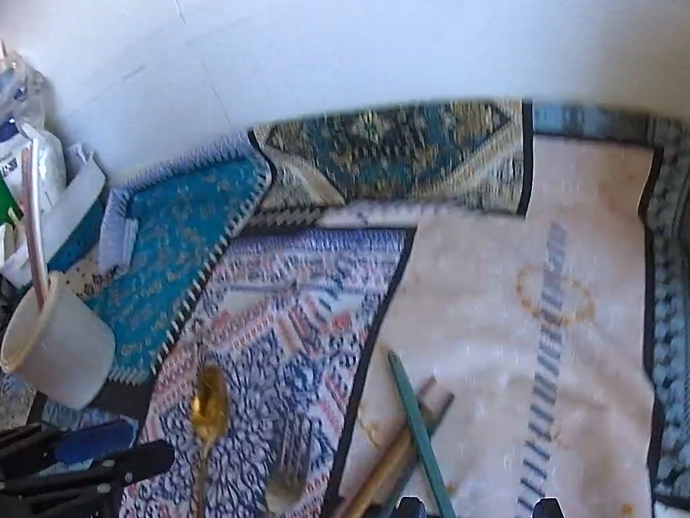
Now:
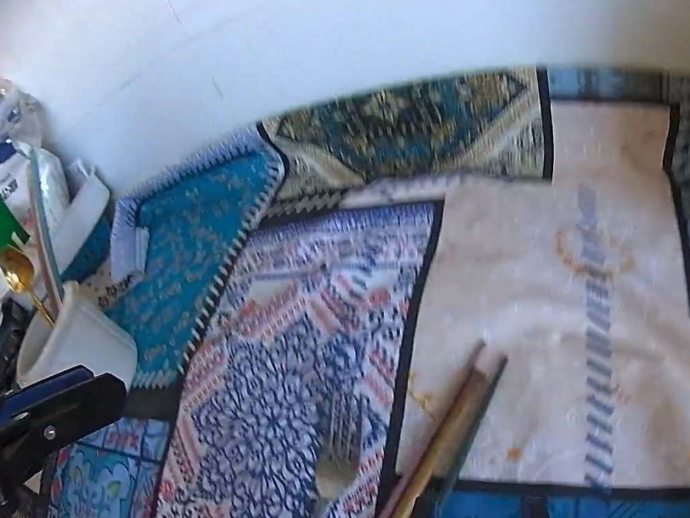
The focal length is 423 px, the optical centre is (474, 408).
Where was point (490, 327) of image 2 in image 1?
[442, 363]
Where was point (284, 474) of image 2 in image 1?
[238, 485]
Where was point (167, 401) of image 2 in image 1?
[139, 399]
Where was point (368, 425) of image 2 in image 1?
[317, 448]
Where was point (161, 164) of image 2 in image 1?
[156, 157]
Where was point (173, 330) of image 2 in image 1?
[150, 329]
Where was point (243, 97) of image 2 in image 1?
[238, 102]
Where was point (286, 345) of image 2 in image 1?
[251, 359]
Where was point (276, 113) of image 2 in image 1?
[267, 122]
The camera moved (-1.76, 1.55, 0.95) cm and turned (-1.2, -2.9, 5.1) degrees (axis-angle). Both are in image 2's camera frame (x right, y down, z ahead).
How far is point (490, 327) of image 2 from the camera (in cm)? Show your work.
In image 1: (442, 363)
Lens distortion: small
Without the rotation = (442, 363) rotated by (1.2, 2.9, -5.1) degrees = (459, 356)
Shift in x = 459 - 490 = -31 px
Pixels from centre = 459 - 474 = -15 px
Depth = (focal length * move right - pixels from centre * move ahead) / shift = (423 * (-1.76) - (-15) * 0.95) / (-31) = (-744.48 - (-14.25)) / (-31) = -730.23 / (-31) = 23.6 cm
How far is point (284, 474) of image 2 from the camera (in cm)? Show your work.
In image 1: (238, 485)
Lens distortion: too large to triangulate
Depth: about 21.9 cm
